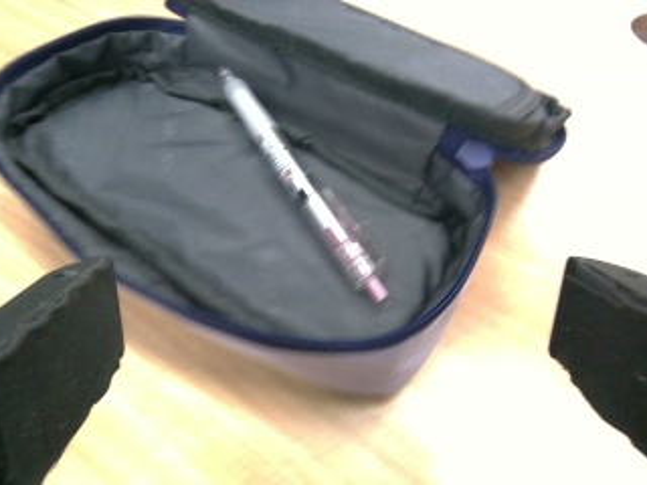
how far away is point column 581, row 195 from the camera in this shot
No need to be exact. 21 centimetres
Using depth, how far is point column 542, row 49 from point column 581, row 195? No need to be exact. 11 centimetres
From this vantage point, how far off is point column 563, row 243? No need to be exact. 20 centimetres
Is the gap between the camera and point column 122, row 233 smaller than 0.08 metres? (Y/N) N
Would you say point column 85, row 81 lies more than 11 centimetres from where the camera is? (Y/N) Y
